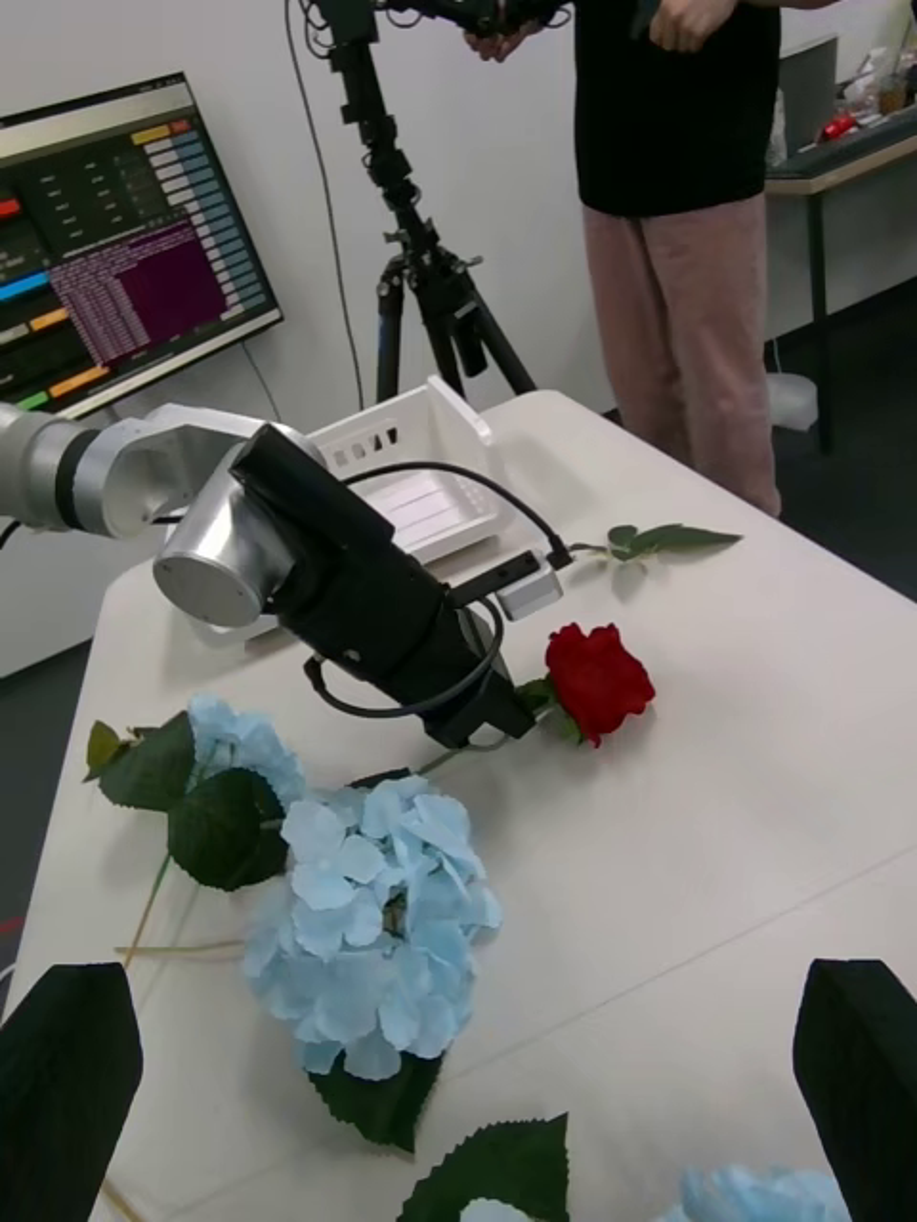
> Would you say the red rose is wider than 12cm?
No
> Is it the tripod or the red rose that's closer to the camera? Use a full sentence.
Between the red rose and the tripod, the nearer to the camera turns out to be the red rose.
